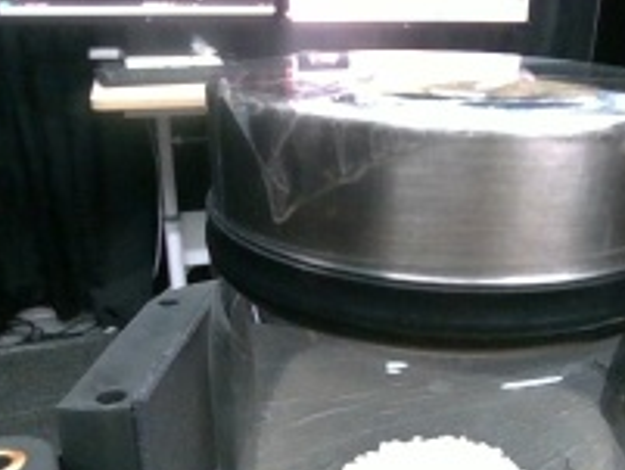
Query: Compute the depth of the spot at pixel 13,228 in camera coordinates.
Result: 203.1 cm
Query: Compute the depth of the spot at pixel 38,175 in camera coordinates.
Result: 200.0 cm
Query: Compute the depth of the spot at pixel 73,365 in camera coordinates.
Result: 23.0 cm
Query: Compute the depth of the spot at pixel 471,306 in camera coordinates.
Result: 5.4 cm
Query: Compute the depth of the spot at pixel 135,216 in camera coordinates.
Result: 206.8 cm
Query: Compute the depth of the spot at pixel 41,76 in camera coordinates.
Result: 191.6 cm
